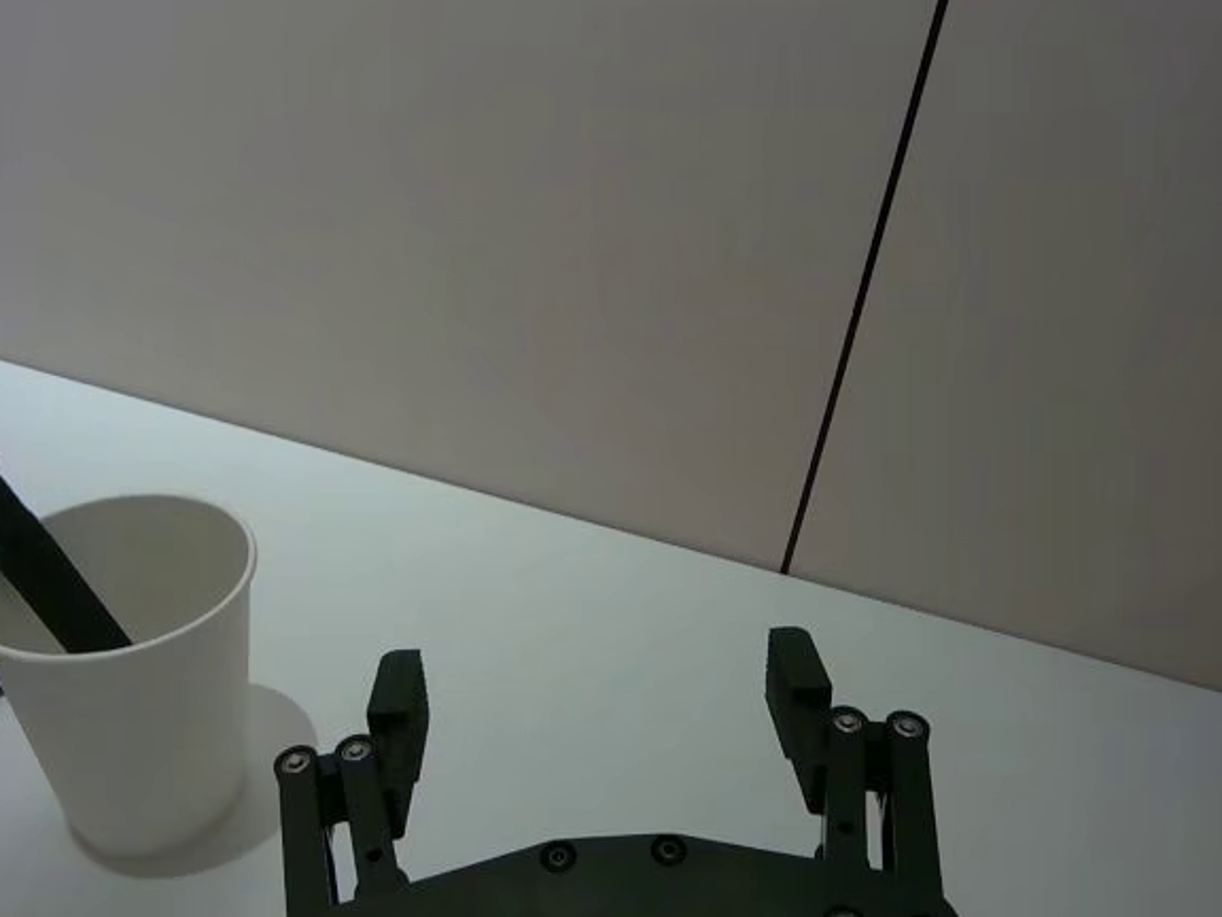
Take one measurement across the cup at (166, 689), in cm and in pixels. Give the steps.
Actual size ≈ 12.8 cm
Edges: (66, 509), (230, 804)
Apparent size = √((230 − 66)² + (804 − 509)²) = 338 px
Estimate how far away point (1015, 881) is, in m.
0.341
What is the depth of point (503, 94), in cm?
42.3
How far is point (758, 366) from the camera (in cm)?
44.4
